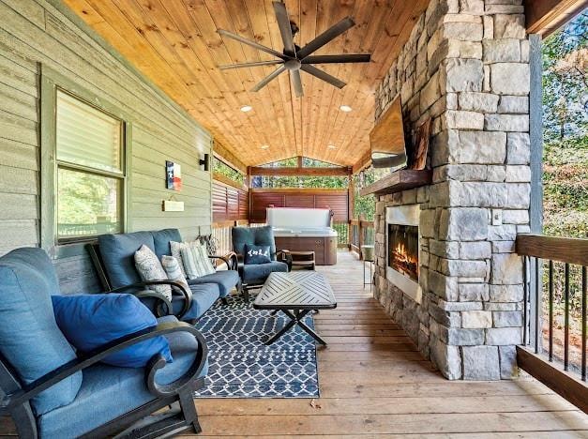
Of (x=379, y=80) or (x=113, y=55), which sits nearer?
(x=113, y=55)

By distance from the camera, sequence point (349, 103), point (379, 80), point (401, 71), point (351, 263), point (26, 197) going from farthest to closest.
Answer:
1. point (351, 263)
2. point (349, 103)
3. point (379, 80)
4. point (401, 71)
5. point (26, 197)

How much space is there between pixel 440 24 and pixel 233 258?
328cm

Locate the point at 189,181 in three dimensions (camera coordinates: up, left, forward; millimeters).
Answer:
(595, 1629, 4668)

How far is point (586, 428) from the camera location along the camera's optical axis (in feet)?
5.11

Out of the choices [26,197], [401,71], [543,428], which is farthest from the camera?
[401,71]

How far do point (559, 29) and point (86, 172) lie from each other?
363 cm

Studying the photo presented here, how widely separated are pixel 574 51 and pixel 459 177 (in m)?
1.08

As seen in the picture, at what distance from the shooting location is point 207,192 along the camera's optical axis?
545 centimetres

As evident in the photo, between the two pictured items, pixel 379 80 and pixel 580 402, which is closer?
pixel 580 402

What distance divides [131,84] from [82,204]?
137 centimetres

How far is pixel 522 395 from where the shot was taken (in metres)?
1.86

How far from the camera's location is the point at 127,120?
2.92m

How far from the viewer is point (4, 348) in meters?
1.05

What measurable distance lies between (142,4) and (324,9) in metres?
1.47

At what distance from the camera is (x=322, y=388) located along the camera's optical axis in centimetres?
193

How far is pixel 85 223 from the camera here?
2.45 meters

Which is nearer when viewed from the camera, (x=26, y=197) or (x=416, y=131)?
(x=26, y=197)

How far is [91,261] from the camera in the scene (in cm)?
246

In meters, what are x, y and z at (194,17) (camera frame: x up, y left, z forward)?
(1.74, 0.85, 2.56)

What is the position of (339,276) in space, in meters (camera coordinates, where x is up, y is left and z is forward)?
(-1.03, -0.82, 5.43)

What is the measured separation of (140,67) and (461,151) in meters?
3.21

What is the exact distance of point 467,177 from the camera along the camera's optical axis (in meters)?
2.05
